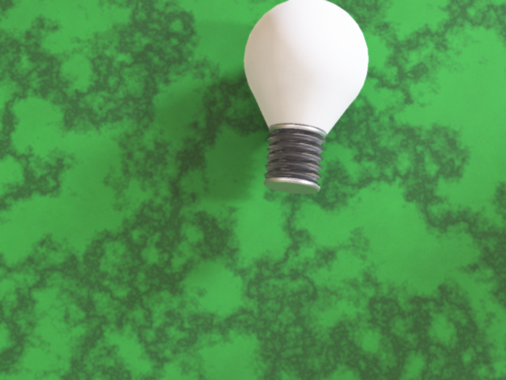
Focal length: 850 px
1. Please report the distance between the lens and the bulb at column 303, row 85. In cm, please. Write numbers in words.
thirty-six centimetres
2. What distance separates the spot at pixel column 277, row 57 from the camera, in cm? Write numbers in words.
thirty-six centimetres
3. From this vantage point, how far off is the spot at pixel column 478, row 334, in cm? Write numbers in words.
thirty-nine centimetres
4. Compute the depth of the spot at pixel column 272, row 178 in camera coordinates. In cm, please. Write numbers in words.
thirty-six centimetres
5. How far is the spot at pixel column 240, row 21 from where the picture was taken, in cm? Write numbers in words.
forty-two centimetres
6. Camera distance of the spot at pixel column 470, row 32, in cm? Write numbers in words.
forty-two centimetres
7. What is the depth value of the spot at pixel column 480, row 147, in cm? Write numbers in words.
forty-one centimetres
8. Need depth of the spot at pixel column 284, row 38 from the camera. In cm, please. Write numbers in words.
thirty-six centimetres
